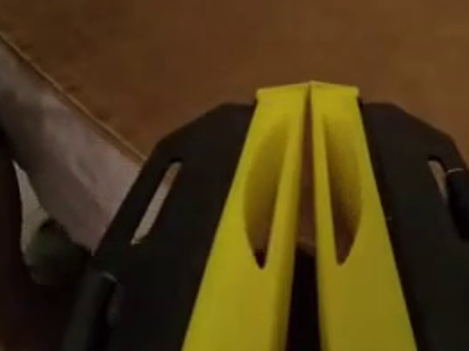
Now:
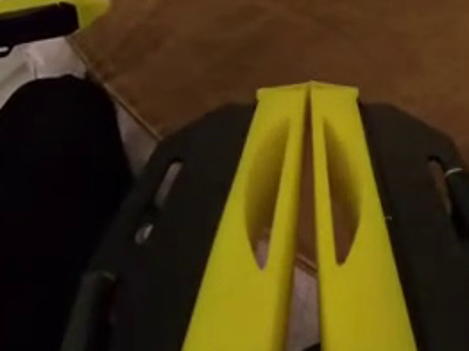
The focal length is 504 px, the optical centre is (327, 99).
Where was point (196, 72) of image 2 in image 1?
[73, 2]
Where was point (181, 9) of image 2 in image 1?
out of view
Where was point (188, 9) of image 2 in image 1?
out of view
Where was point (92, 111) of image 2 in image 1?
out of view
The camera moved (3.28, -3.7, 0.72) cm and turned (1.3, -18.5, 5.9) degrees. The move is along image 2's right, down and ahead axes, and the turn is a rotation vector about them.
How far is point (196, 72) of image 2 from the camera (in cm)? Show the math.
In image 1: (73, 2)
Lens distortion: too large to triangulate
Depth by eye ≈ 48.7 cm
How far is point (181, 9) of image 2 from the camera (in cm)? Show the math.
In image 1: out of view, so can't triangulate
Depth by eye ≈ 56.8 cm
